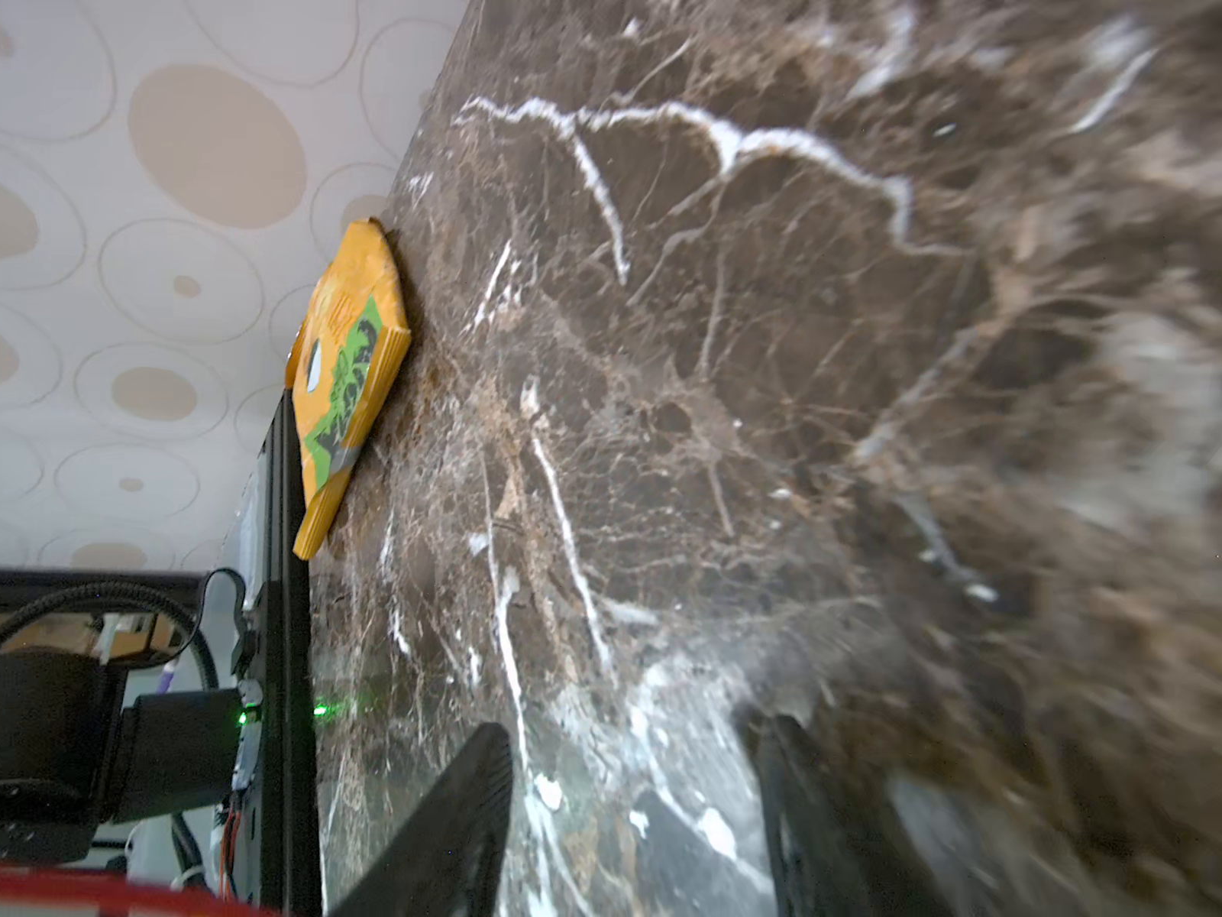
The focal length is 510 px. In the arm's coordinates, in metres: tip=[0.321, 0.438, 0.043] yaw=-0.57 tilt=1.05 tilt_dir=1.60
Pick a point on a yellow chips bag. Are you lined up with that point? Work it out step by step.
Yellow chips bag: at (350, 348)
Where the gripper would land if lowered straight down: (716, 729)
Gap right in the picture ~ -0.262 m
Gap up in the picture ~ 0.186 m
Picture right, in the arm's axes = (cos(yaw), sin(yaw)) = (cos(-0.57), sin(-0.57)) = (0.842, -0.540)
Picture up, in the arm's axes = (-sin(yaw), cos(yaw)) = (0.540, 0.842)
Move = gap right * picture right + gap up * picture up = -0.262 * (0.842, -0.540) + 0.186 * (0.540, 0.842) = (-0.120, 0.298) m
New position = tip + move = (0.321, 0.438) + (-0.120, 0.298) = (0.201, 0.736) m
Distance to move = sqrt((-0.120)**2 + 0.298**2) = 0.321 m
Lined up (within 0.02 m)? 0.321 >= 0.02, so no
